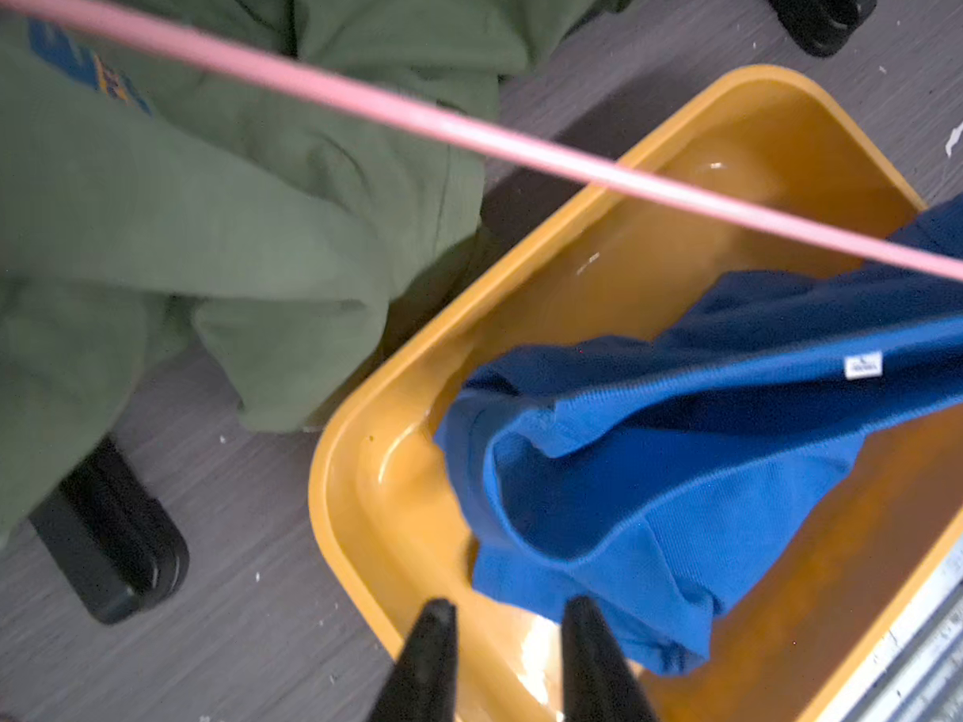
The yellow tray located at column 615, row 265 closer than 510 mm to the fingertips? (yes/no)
yes
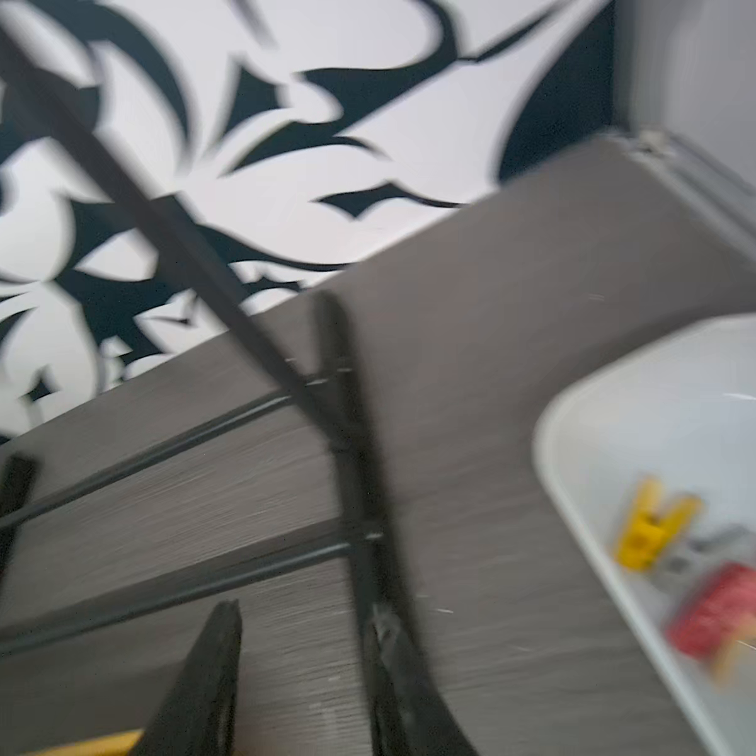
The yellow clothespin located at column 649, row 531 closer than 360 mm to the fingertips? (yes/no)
yes
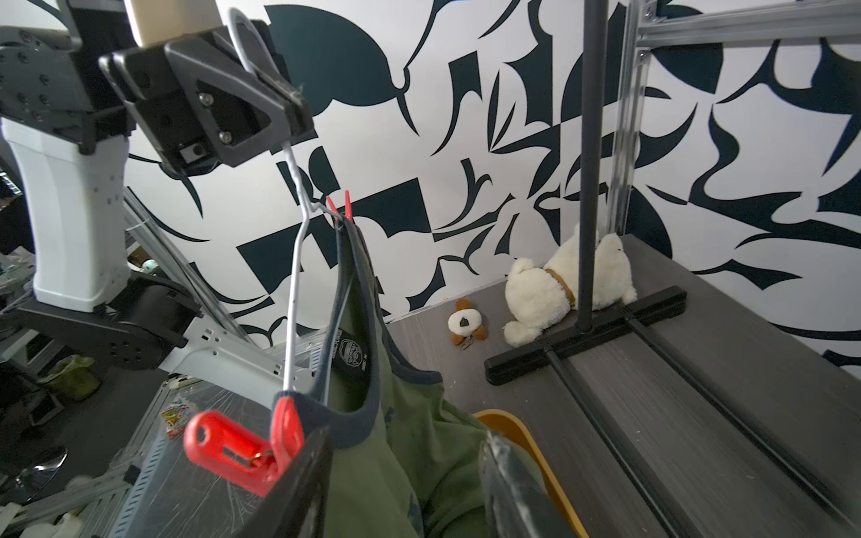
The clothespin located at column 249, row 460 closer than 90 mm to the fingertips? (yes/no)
yes
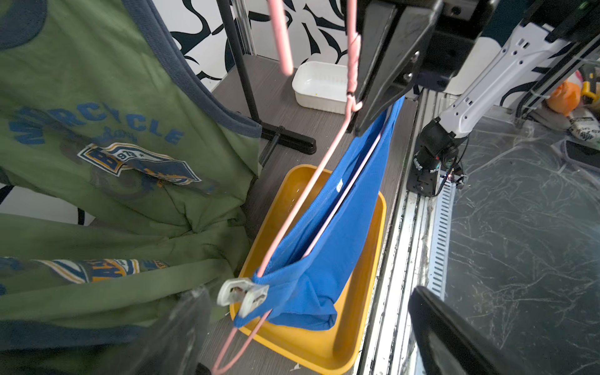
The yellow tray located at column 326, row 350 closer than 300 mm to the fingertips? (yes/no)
no
